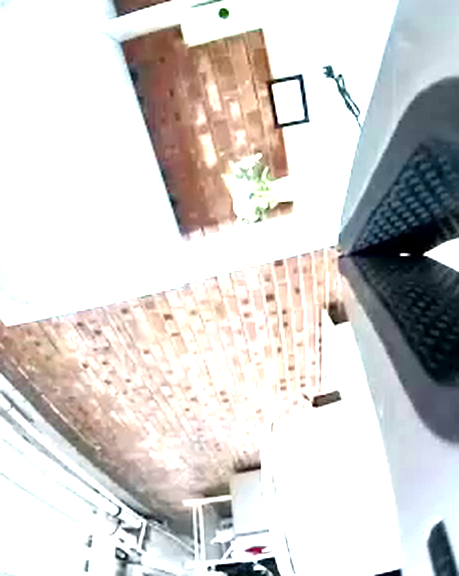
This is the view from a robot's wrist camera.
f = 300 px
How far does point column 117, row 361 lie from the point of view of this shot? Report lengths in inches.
60.9 inches or so.
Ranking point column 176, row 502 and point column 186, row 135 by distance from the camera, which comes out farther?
That's point column 176, row 502.
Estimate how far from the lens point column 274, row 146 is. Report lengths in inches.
Roughly 39.9 inches.
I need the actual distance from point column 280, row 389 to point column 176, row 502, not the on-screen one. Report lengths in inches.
Close to 86.9 inches.
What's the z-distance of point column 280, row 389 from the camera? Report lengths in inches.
That's 72.7 inches.
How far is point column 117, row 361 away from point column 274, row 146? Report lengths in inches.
Around 51.0 inches.
